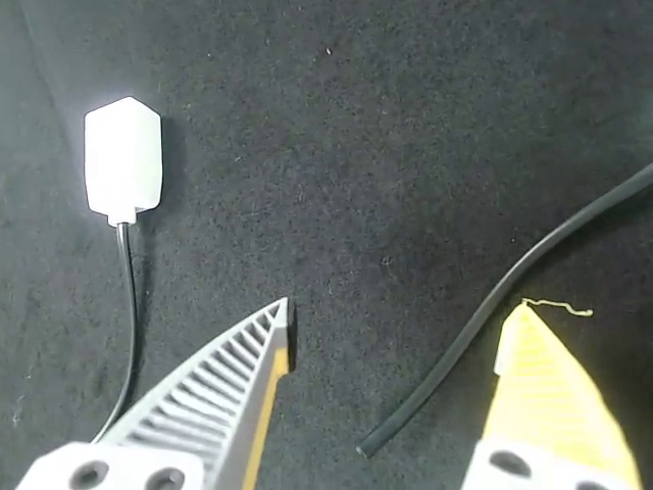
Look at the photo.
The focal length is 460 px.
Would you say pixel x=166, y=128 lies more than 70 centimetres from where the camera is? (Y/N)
N
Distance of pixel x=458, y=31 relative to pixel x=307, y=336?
15.1 centimetres
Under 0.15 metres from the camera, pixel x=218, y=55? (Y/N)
N
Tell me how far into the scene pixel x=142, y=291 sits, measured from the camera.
26.3 centimetres
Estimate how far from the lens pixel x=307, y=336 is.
20.4 centimetres
